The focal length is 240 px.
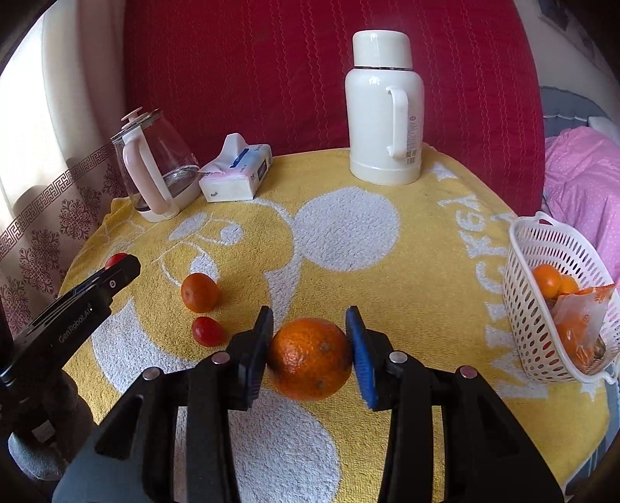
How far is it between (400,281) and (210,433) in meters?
0.21

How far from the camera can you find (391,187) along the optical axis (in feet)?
1.11

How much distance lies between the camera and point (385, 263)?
0.24 m

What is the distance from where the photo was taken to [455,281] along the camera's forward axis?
0.21 m

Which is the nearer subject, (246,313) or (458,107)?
(246,313)

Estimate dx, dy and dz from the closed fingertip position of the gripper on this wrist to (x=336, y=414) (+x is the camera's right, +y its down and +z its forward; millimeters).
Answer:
(20, 80, 14)

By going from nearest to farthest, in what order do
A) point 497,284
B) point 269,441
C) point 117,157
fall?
point 269,441, point 497,284, point 117,157

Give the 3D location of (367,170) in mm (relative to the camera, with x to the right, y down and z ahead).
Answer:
(95, -131, 351)

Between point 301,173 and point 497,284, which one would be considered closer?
point 497,284

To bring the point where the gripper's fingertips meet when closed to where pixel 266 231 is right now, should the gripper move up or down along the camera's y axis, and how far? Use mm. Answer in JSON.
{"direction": "up", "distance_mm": 64}

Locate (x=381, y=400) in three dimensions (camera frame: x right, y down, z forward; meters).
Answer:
(0.024, 0.046, 0.062)

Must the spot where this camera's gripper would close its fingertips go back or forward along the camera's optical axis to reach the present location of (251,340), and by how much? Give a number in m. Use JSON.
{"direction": "back", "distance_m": 0.041}

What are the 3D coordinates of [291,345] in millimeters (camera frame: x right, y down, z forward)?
(-6, 37, 92)

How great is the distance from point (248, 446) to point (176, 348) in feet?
0.39

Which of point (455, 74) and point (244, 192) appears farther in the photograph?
point (455, 74)

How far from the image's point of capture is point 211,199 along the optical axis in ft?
1.24

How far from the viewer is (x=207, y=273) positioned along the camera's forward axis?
0.865 feet

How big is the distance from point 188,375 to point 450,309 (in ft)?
0.69

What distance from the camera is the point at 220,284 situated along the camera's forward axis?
0.25 metres

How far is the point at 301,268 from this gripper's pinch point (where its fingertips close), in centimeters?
12.3

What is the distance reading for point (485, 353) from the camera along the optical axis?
14.8 cm

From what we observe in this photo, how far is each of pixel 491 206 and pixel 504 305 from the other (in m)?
0.19

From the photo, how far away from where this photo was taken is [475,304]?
18.3cm

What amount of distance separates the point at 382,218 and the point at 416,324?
0.469 feet

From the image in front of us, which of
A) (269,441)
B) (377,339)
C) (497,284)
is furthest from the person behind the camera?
(497,284)

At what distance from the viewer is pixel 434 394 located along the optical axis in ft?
0.20

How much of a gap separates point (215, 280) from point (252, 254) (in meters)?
0.05
